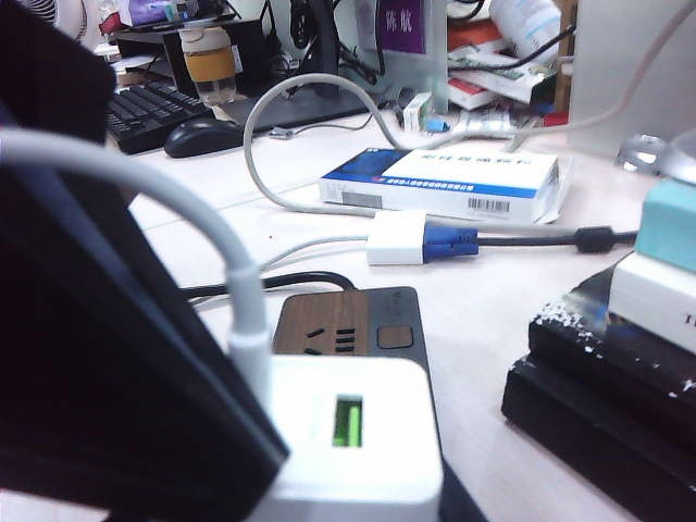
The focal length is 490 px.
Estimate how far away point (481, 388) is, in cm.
23.7
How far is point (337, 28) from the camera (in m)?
0.844
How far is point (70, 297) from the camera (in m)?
0.060
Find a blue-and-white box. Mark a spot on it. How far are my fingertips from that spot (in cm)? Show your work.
Where the fingertips would meet: at (308, 452), depth ~ 9.6 cm
Blue-and-white box: at (470, 185), depth ~ 39.6 cm
Ahead = object depth - fingertip depth = 39.6 - 9.6 = 30.0 cm
Right of the fingertips ~ 10.2 cm
Down from the fingertips ~ -9.7 cm
Distance = sqrt(ahead**2 + right**2 + down**2) = sqrt(30.0**2 + 10.2**2 + (-9.7)**2) = 33.1 cm
